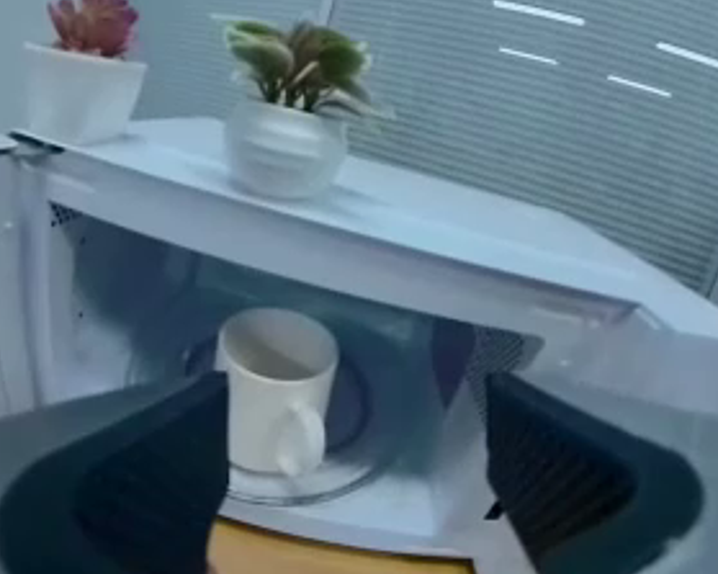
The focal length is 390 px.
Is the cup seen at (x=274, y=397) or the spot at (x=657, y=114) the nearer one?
Should be the cup seen at (x=274, y=397).

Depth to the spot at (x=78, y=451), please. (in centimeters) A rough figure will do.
It's 5 cm away.

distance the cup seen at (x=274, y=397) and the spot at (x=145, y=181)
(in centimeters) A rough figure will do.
They're about 14 cm apart.

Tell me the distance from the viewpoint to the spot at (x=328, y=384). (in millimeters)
The camera is 260 mm from the spot at (x=328, y=384).

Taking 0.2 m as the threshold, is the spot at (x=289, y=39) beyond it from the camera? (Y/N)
N

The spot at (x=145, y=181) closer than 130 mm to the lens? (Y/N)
N

